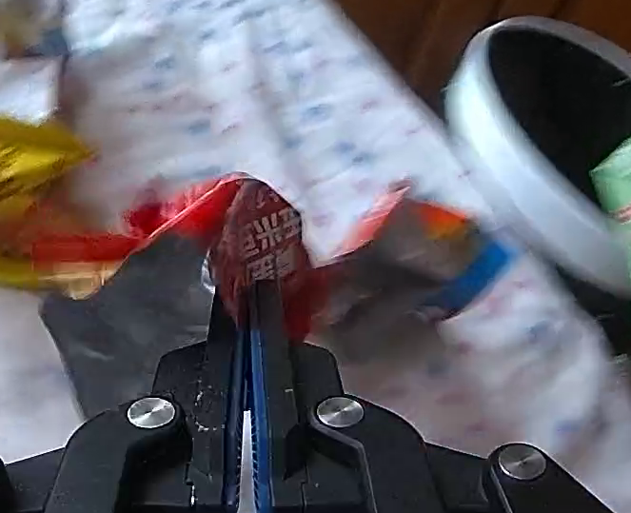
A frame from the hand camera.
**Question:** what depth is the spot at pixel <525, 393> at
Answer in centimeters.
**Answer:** The depth is 22.7 centimeters.

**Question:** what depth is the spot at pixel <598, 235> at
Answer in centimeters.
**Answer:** The depth is 24.6 centimeters.

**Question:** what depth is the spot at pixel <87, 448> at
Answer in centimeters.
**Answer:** The depth is 7.1 centimeters.

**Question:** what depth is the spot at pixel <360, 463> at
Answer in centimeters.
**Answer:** The depth is 7.7 centimeters.

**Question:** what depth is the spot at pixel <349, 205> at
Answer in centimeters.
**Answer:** The depth is 25.7 centimeters.

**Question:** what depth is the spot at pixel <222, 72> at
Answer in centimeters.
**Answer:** The depth is 28.3 centimeters.

